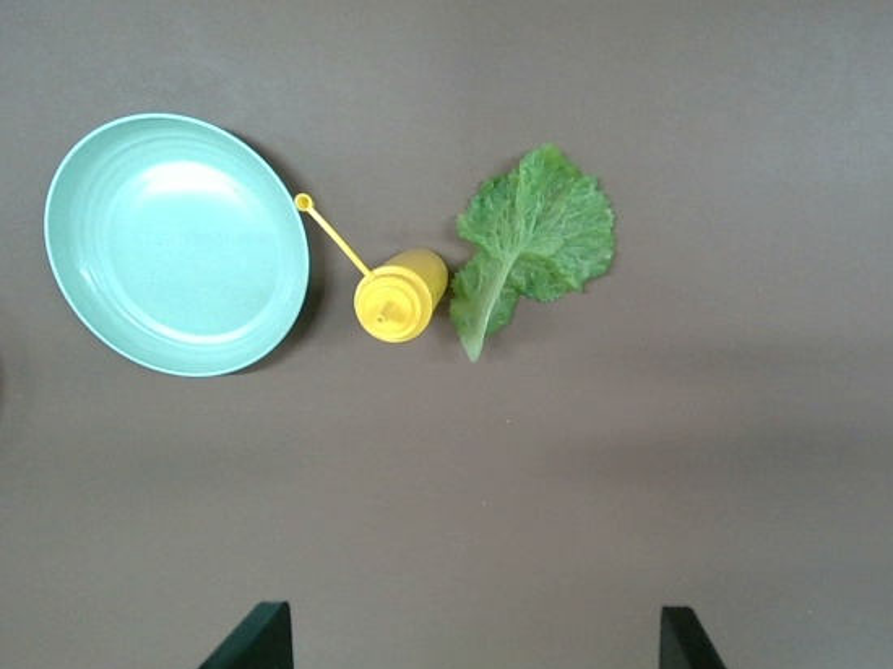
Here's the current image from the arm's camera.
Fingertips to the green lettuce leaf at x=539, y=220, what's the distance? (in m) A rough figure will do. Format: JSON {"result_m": 0.38}
